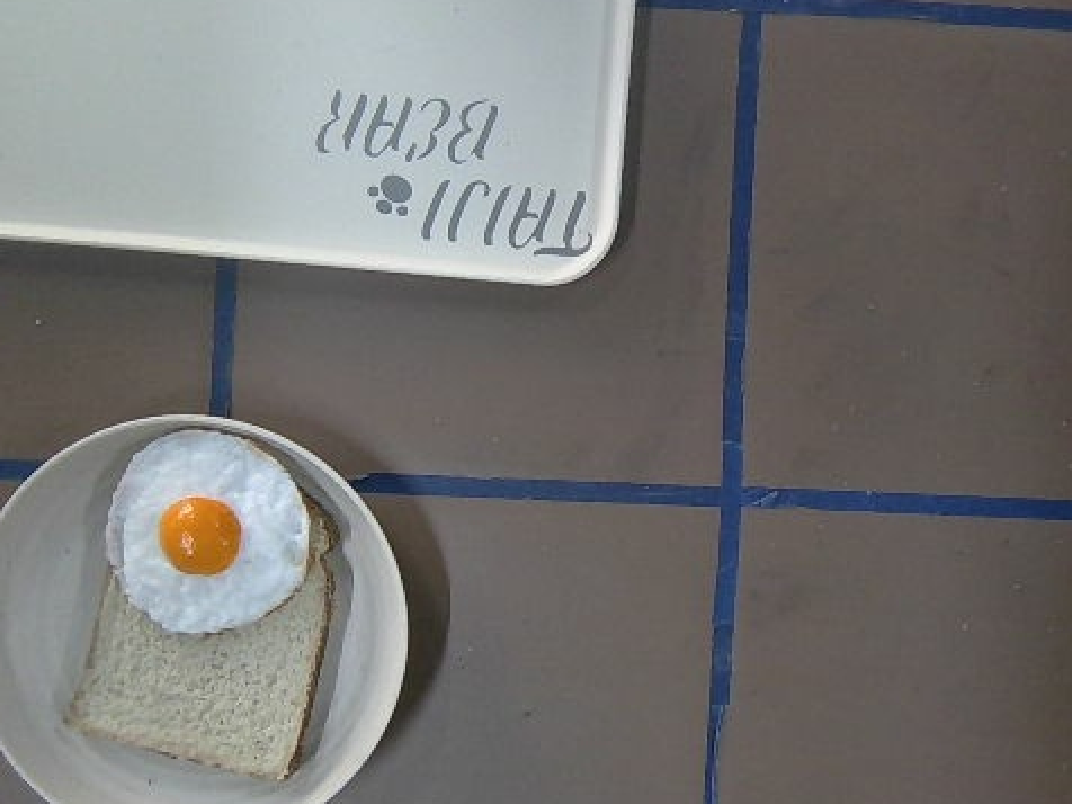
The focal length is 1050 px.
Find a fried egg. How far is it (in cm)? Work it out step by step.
Pixel: (206, 532)
Edges: (106, 531), (307, 531)
Span in pixels = 307 - 106 = 201 px
True span ≈ 9.1 cm
Distance from the camera = focal length · true span / span in pixels = 1050 · 9.1 / 201 = 47.5 cm
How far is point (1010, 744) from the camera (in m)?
0.517
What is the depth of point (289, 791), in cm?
49.2
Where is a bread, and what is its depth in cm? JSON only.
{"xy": [212, 699], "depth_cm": 48.4}
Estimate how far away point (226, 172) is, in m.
0.493
